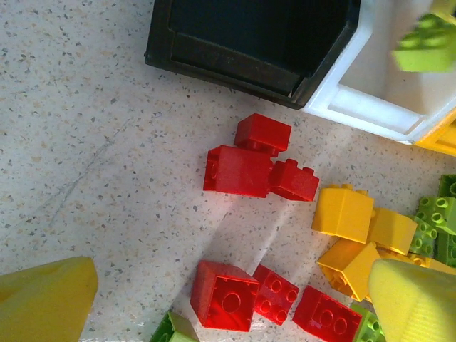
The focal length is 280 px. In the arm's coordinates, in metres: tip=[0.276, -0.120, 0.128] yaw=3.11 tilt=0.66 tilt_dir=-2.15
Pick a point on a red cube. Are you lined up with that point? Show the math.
Red cube: pixel (225, 291)
Where the gripper would land, going straight down: (171, 229)
Gap right in the picture ≈ 0.027 m
Gap up in the picture ≈ -0.036 m
Picture right, in the arm's axes = (cos(yaw), sin(yaw)) = (cos(3.11), sin(3.11)) = (-1.000, 0.032)
Picture up, in the arm's axes = (-sin(yaw), cos(yaw)) = (-0.032, -1.000)
Move = gap right × picture right + gap up × picture up = 0.027 × (-1.000, 0.032) + (-0.036) × (-0.032, -1.000) = (-0.026, 0.037) m
Target = tip + move = (0.276, -0.120) + (-0.026, 0.037) = (0.250, -0.083) m
Length of the move = √((-0.026)² + 0.037²) = 0.045 m
Lined up (within 0.02 m)? 0.045 ≥ 0.02, so no
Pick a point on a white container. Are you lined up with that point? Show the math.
White container: pixel (355, 99)
Where the gripper would land, going straight down: (171, 229)
Gap right in the picture ≈ 0.131 m
Gap up in the picture ≈ 0.098 m
Picture right, in the arm's axes = (cos(yaw), sin(yaw)) = (cos(3.11), sin(3.11)) = (-1.000, 0.032)
Picture up, in the arm's axes = (-sin(yaw), cos(yaw)) = (-0.032, -1.000)
Move = gap right × picture right + gap up × picture up = 0.131 × (-1.000, 0.032) + 0.098 × (-0.032, -1.000) = (-0.134, -0.094) m
Target = tip + move = (0.276, -0.120) + (-0.134, -0.094) = (0.142, -0.214) m
Length of the move = √((-0.134)² + (-0.094)²) = 0.164 m
Lined up (within 0.02 m)? 0.164 ≥ 0.02, so no
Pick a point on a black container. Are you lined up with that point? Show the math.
Black container: pixel (271, 50)
Where the gripper would land, going straight down: (171, 229)
Gap right in the picture ≈ 0.080 m
Gap up in the picture ≈ 0.148 m
Picture right, in the arm's axes = (cos(yaw), sin(yaw)) = (cos(3.11), sin(3.11)) = (-1.000, 0.032)
Picture up, in the arm's axes = (-sin(yaw), cos(yaw)) = (-0.032, -1.000)
Move = gap right × picture right + gap up × picture up = 0.080 × (-1.000, 0.032) + 0.148 × (-0.032, -1.000) = (-0.085, -0.145) m
Target = tip + move = (0.276, -0.120) + (-0.085, -0.145) = (0.191, -0.265) m
Length of the move = √((-0.085)² + (-0.145)²) = 0.168 m
Lined up (within 0.02 m)? 0.168 ≥ 0.02, so no
